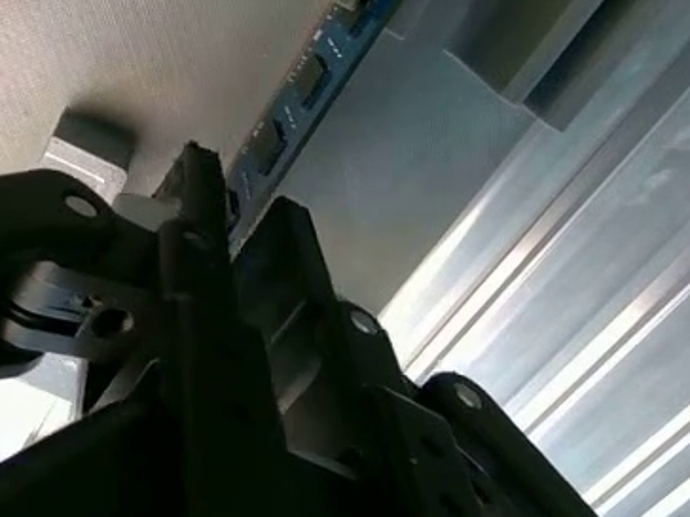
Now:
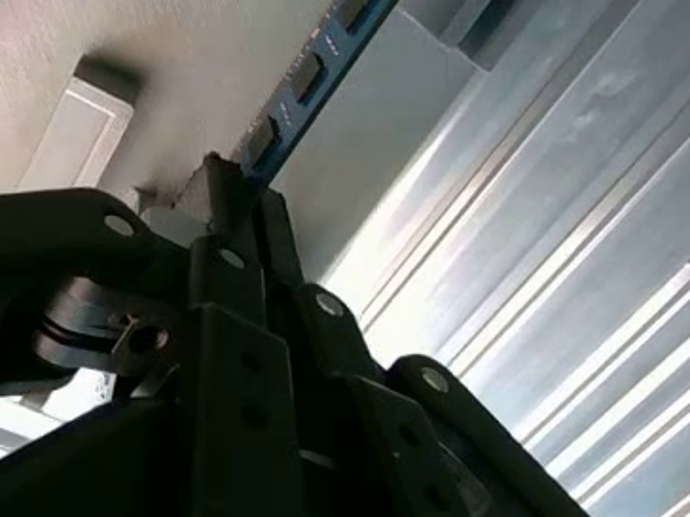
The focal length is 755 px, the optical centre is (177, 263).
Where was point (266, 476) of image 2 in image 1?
on the gripper
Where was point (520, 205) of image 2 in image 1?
[578, 273]
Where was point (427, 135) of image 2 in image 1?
[473, 196]
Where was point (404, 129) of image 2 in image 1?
[446, 190]
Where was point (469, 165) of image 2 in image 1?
[518, 228]
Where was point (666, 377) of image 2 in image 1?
out of view
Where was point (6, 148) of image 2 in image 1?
out of view
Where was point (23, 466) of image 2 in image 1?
on the gripper
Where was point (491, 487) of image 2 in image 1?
on the gripper
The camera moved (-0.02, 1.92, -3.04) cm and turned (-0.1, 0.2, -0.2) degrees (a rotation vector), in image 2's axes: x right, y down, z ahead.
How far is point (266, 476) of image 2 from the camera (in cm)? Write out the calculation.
Match in image 1: it moves with the camera, so can't triangulate
Depth ≈ 7.8 cm
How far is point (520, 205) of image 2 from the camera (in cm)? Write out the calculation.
Match in image 1: (578, 273)
Lens distortion: small
Without the rotation = (578, 273) rotated by (0.1, -0.2, 0.2) degrees = (575, 273)
Parallax in y = 273 - 205 = 68 px
Pixels from centre = 273 - 263 = 10 px
Depth = (focal length × move down - pixels from centre × move ahead) / parallax = (755 × 1.92 - 10 × (-3.04)) / 68 = (1449.6 - (-30.4)) / 68 = 1480 / 68 = 21.8 cm
